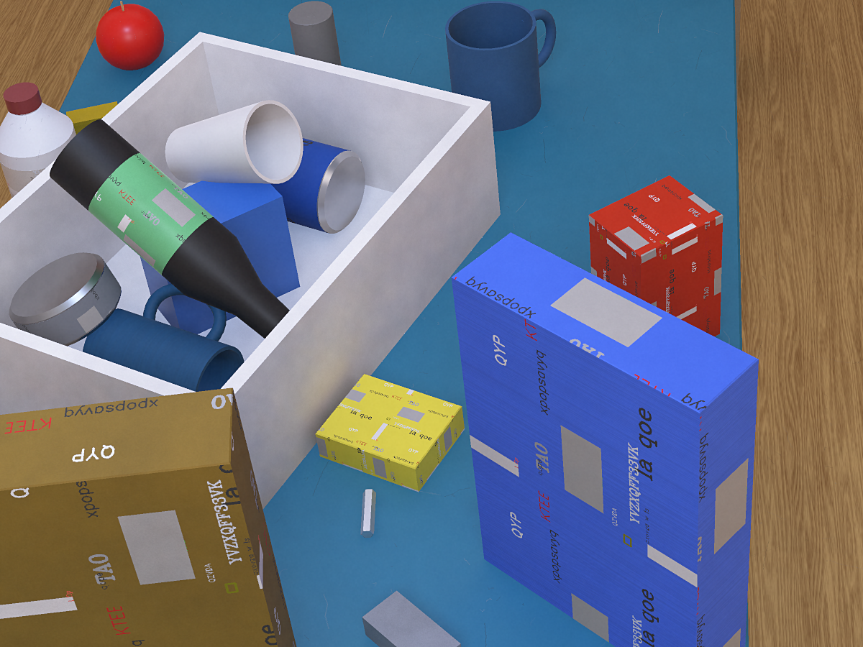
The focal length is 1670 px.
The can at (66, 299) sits 1.28 m from the camera.
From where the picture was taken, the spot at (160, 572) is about 0.93 m away.
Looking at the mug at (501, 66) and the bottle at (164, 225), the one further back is the mug.
